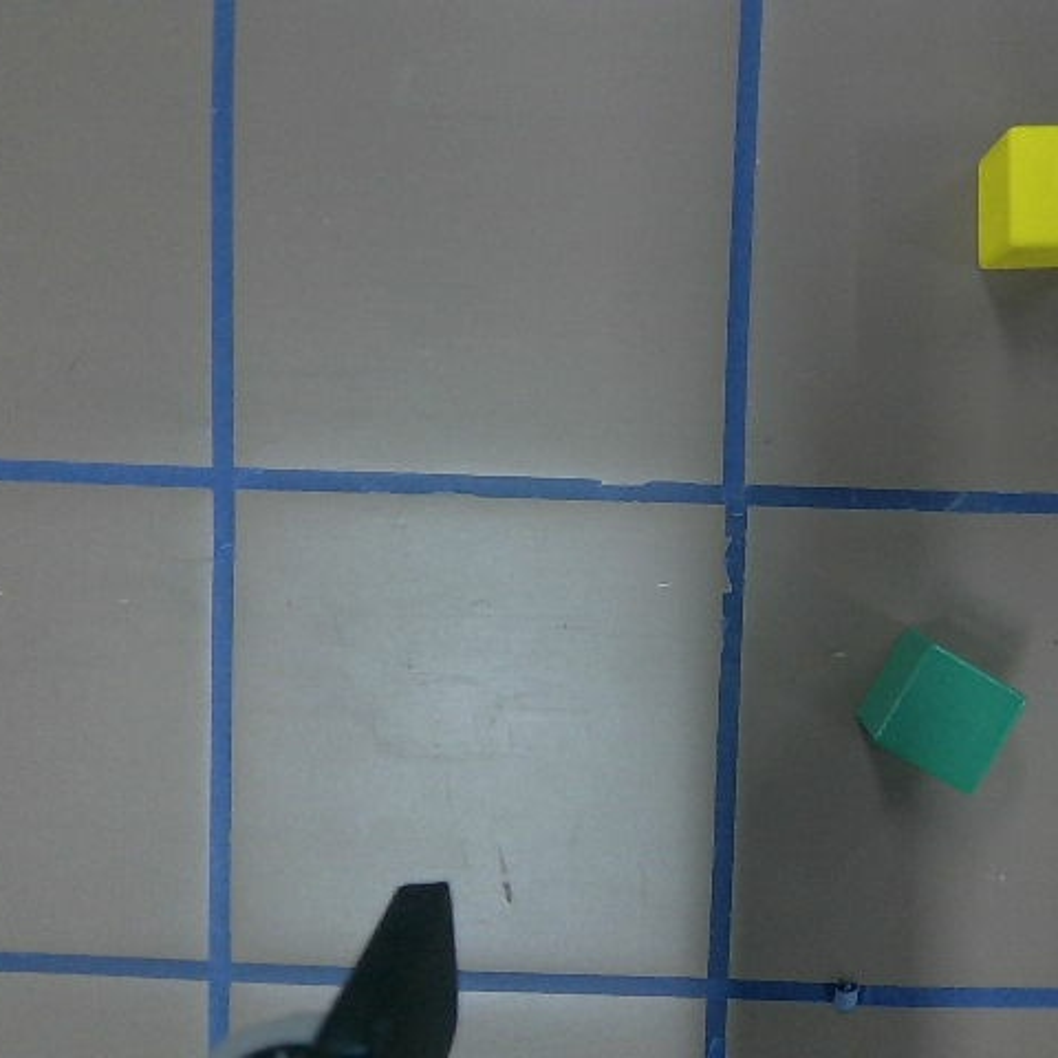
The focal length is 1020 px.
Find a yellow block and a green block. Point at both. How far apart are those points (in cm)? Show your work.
Yellow block: at (1052, 177), depth ≈ 41.9 cm
Green block: at (933, 710), depth ≈ 43.1 cm
Offset across the image ≈ 22.6 cm
Depth offset = 43.1 − 41.9 = 1.2 cm
Total distance = √(offset across the image² + depth offset²) = √(22.6² + 1.2²) = 22.6 cm
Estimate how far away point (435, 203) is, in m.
0.467
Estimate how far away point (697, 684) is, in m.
0.482
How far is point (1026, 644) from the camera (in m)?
0.481
